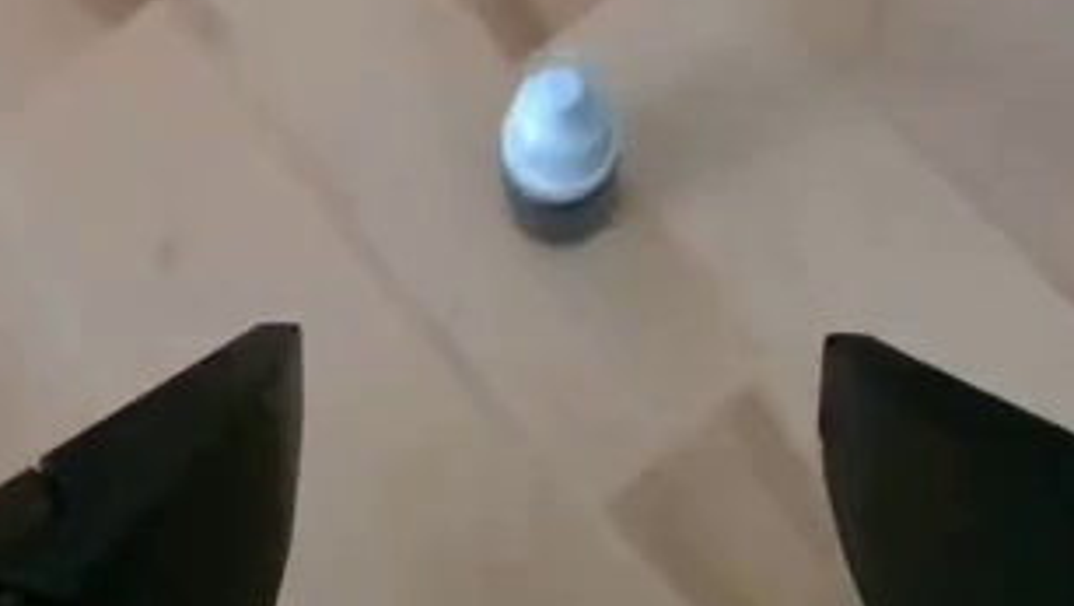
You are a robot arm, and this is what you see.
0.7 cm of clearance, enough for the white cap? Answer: No.
